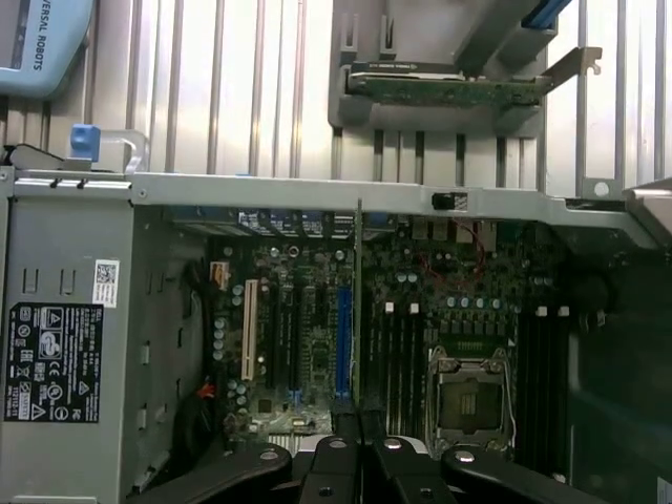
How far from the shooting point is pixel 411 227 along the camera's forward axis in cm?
36.4

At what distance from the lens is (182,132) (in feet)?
1.274

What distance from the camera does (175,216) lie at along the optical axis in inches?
10.34

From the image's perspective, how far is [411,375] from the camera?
0.370 m

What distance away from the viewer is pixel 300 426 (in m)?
0.366

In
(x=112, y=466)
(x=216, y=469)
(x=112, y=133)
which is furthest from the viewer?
(x=112, y=133)

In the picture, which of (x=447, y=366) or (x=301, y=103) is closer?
(x=447, y=366)

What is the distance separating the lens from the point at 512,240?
377 millimetres

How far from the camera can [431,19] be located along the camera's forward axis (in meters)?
0.394

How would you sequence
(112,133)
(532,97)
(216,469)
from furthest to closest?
(532,97) → (112,133) → (216,469)

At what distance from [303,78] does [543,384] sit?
362mm

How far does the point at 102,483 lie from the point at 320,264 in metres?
0.222

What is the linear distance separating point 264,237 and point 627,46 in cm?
40.7

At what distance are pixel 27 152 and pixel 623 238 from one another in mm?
367

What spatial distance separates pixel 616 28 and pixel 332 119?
0.301 meters

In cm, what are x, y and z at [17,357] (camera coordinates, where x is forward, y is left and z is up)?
(22.1, 17.2, -5.4)

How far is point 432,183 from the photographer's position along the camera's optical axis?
15.61 inches

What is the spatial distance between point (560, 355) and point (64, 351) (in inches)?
15.19

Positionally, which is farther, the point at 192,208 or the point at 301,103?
the point at 301,103

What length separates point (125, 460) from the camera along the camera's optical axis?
0.227 metres

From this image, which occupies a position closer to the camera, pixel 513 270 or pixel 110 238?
pixel 110 238

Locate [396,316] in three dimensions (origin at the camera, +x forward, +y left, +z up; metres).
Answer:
(0.370, -0.055, -0.053)

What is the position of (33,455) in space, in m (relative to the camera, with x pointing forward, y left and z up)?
(0.219, 0.162, -0.106)
